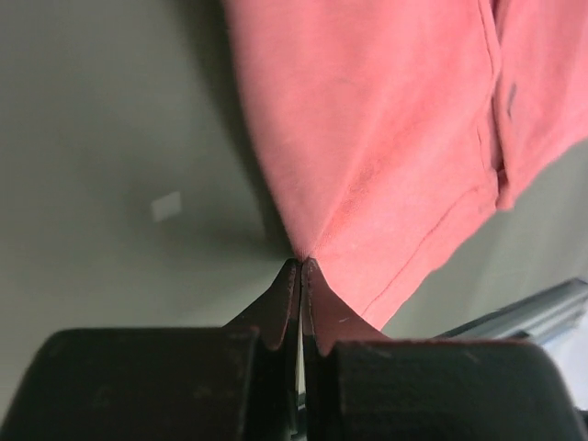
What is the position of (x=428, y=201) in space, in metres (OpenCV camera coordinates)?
(0.070, -0.010, 0.193)

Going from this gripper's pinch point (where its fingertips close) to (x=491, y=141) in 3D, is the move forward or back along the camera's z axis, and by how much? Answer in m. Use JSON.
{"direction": "forward", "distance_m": 0.056}

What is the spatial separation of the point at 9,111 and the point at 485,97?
19.4 centimetres

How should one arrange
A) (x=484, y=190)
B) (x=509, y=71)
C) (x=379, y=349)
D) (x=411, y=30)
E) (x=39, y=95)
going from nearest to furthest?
(x=379, y=349) → (x=39, y=95) → (x=411, y=30) → (x=509, y=71) → (x=484, y=190)

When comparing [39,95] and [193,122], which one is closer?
[39,95]

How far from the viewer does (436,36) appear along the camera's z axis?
0.487ft

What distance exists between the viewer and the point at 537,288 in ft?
1.230

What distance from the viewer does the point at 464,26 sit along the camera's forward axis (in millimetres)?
154

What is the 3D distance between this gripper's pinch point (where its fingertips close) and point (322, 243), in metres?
0.015

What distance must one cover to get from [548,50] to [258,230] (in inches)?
7.66

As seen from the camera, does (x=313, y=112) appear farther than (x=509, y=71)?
No

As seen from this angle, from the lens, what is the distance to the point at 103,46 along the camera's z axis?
0.289 feet

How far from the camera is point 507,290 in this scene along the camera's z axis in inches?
12.90

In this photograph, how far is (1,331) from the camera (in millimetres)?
103

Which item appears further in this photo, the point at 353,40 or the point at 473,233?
the point at 473,233

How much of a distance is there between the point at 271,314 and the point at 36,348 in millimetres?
80

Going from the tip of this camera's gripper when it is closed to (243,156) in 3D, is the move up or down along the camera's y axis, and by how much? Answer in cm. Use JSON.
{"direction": "up", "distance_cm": 4.1}

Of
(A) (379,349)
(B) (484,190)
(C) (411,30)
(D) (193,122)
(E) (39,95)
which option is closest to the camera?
(A) (379,349)

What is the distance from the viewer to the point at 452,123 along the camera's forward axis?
17.3 centimetres

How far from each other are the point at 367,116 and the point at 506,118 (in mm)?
112

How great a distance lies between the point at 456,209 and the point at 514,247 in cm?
12.0

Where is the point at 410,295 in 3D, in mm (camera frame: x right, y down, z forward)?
(70, 46, 224)

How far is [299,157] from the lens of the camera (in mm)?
131

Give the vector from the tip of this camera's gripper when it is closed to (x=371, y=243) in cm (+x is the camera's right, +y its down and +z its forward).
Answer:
(3.5, -0.8, 2.8)

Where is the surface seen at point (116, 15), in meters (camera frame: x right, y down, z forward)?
(-0.045, -0.050, 0.087)

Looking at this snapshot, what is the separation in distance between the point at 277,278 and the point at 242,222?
27 millimetres

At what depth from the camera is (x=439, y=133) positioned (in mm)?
170
